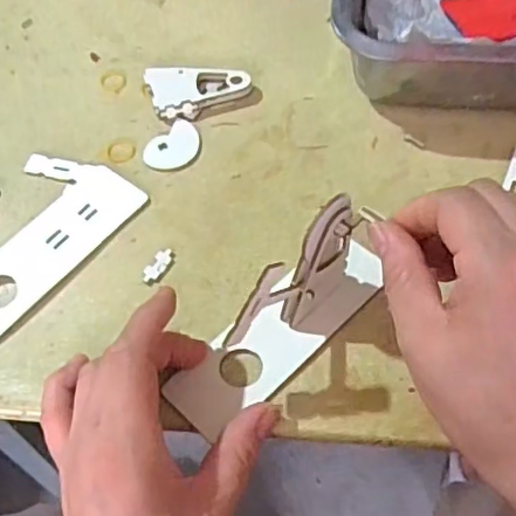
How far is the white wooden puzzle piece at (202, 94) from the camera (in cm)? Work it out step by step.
Opposite edges: (143, 82), (252, 82)
True size ~ 7.7 cm
Size in pixels = 252 - 143 = 109 px
Focal length ~ 680 px
Depth = focal length * true size / size in pixels = 680 * 7.7 / 109 = 48.0 cm
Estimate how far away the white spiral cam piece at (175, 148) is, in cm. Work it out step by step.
Opposite edges: (147, 166), (196, 128)
True size ~ 4.2 cm
Size in pixels = sqrt((196 - 147)**2 + (166 - 128)**2) = 62 px
Depth = focal length * true size / size in pixels = 680 * 4.2 / 62 = 46.1 cm
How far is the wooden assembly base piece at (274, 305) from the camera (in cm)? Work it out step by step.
Opposite edges: (378, 219), (187, 421)
True size ~ 14.4 cm
Size in pixels = sqrt((378 - 187)**2 + (421 - 219)**2) = 278 px
Depth = focal length * true size / size in pixels = 680 * 14.4 / 278 = 35.2 cm
